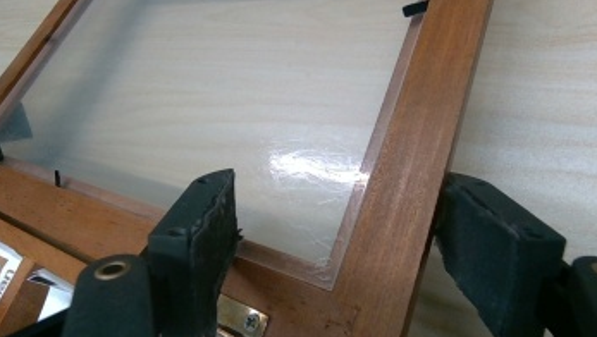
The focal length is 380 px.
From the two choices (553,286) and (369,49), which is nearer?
(553,286)

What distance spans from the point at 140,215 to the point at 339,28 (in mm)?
130

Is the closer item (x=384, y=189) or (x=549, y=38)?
(x=384, y=189)

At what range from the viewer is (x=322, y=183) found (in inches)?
6.19

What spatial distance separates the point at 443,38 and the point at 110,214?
11.3cm

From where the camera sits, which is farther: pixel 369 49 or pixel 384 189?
pixel 369 49

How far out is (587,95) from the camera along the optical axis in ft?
0.418

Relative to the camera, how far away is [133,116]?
229 mm

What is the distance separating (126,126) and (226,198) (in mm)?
168

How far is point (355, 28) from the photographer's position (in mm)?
183

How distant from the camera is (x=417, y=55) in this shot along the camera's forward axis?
3.91 inches

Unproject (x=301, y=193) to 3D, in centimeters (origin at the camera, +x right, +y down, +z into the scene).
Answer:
(0.2, 1.1, 15.9)

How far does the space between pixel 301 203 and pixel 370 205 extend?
0.242 ft

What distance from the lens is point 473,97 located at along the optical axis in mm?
145

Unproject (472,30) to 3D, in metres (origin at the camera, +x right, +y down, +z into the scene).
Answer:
(0.045, -0.036, 0.096)

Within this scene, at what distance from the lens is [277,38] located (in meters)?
0.203

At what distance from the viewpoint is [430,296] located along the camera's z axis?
0.405ft

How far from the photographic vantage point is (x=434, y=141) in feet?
0.285

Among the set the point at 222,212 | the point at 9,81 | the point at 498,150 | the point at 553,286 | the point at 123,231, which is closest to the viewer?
the point at 553,286

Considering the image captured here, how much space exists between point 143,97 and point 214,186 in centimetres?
17.0

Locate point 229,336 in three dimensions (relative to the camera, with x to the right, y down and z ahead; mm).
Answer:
(-16, 40, 90)

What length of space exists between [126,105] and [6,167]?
77 millimetres

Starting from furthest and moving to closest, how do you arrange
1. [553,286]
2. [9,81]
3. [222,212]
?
[9,81] → [222,212] → [553,286]
